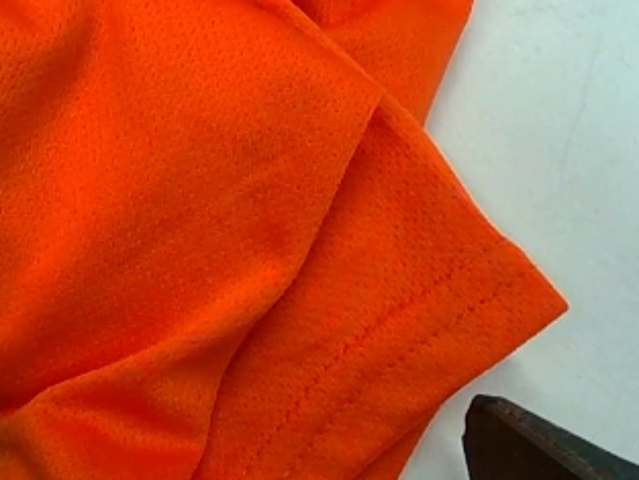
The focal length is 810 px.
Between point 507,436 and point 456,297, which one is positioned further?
point 456,297

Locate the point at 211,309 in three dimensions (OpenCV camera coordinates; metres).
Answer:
(-0.019, 0.012, 0.142)

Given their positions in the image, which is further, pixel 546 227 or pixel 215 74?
pixel 546 227

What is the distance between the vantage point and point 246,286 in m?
0.143

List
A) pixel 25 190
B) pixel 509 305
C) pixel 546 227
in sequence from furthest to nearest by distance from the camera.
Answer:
1. pixel 546 227
2. pixel 509 305
3. pixel 25 190

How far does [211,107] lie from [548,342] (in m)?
0.091

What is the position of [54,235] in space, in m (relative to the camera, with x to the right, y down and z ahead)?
(-0.044, -0.001, 0.129)

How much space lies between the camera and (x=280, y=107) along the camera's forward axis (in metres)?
0.139

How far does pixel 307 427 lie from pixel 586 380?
0.066 meters

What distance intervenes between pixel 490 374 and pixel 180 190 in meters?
0.079

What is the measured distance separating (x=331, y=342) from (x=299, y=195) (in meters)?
0.029

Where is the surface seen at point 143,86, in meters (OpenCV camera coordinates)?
(-0.029, -0.025, 0.133)

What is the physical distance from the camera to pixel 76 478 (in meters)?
0.128

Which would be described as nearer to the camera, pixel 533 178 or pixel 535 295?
pixel 535 295

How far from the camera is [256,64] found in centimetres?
13.9

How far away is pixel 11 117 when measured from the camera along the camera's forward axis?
123 mm

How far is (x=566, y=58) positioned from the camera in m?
0.198

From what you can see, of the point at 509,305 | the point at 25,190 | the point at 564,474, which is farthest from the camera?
the point at 509,305

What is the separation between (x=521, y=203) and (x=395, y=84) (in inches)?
1.64

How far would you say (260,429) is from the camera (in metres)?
0.148

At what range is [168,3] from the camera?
0.452 feet

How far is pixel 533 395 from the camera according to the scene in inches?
6.90

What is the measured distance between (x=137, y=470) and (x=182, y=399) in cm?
1.5
